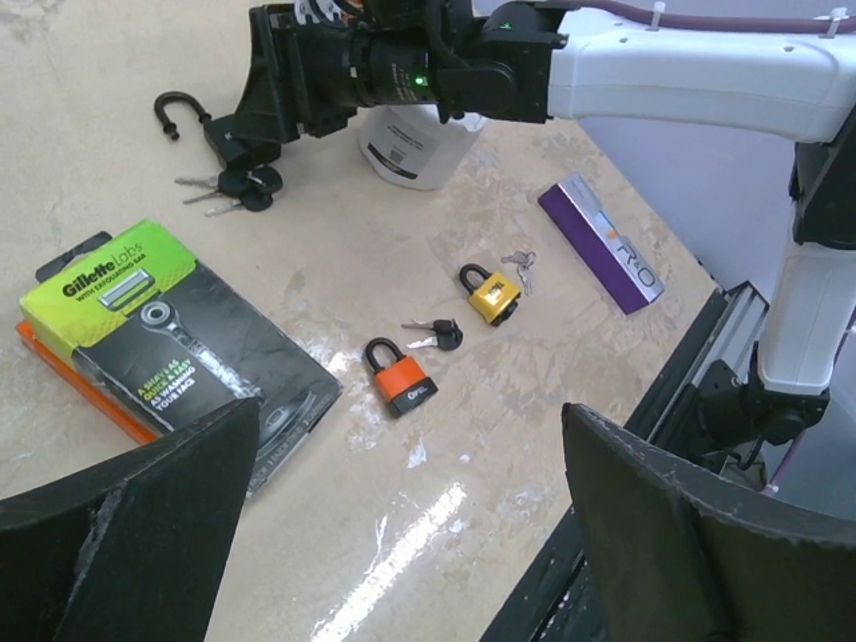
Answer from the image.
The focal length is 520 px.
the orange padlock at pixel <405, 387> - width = 1.6 in.
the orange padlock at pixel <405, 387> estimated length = 2.9 in.
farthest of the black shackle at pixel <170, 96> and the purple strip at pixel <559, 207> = The purple strip.
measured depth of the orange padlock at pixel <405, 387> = 17.9 in.
